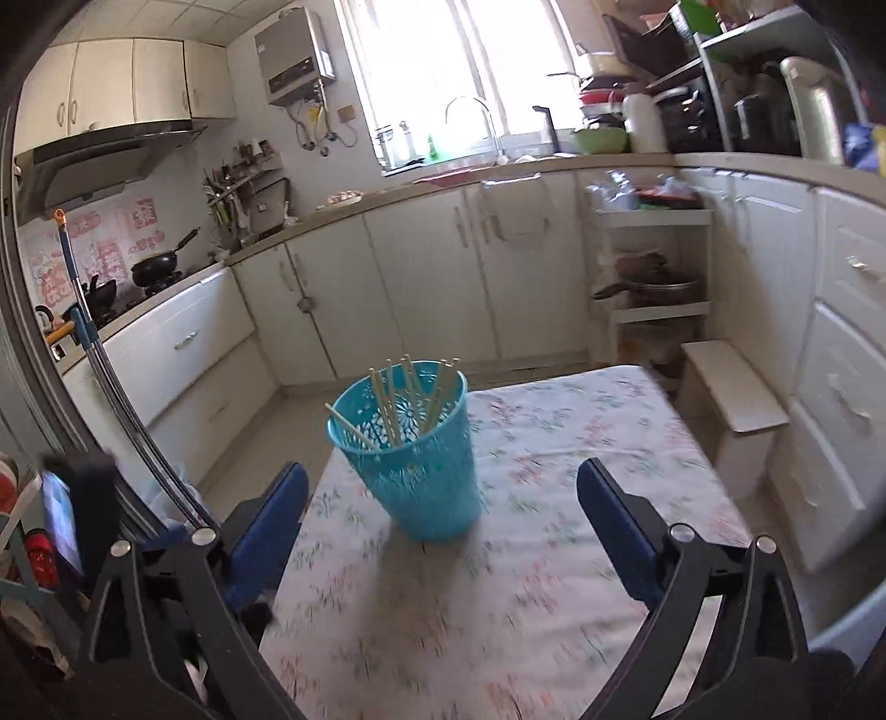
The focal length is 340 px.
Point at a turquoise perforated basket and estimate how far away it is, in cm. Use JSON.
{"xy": [413, 452], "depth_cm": 24.9}
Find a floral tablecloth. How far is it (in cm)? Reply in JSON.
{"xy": [526, 582], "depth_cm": 26.4}
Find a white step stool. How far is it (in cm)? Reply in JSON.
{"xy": [731, 399], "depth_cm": 55.5}
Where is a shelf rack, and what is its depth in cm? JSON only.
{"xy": [654, 266], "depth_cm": 86.2}
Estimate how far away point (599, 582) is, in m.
0.24
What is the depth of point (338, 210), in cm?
109.3
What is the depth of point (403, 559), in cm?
31.8
